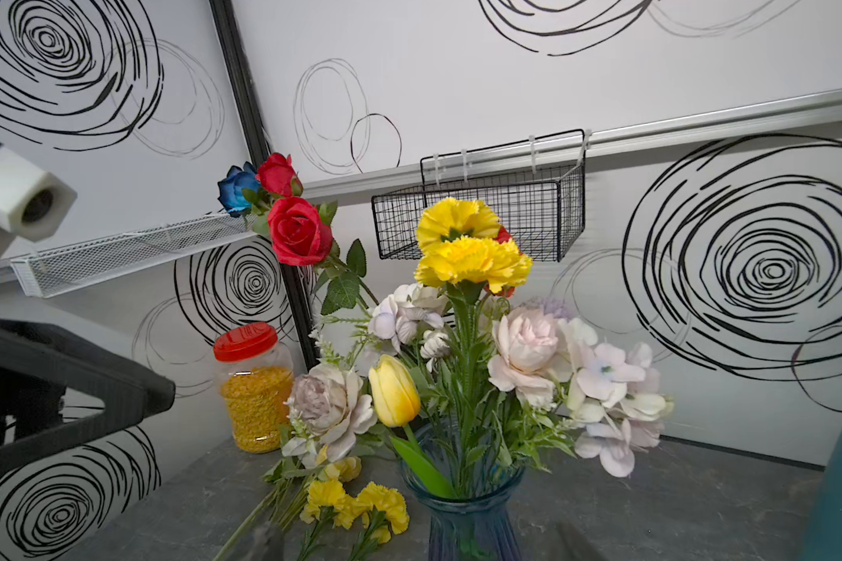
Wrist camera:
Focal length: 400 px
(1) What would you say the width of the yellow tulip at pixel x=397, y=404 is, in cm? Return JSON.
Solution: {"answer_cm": 3.0}
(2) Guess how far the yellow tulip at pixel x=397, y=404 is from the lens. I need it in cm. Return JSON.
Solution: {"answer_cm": 26.9}
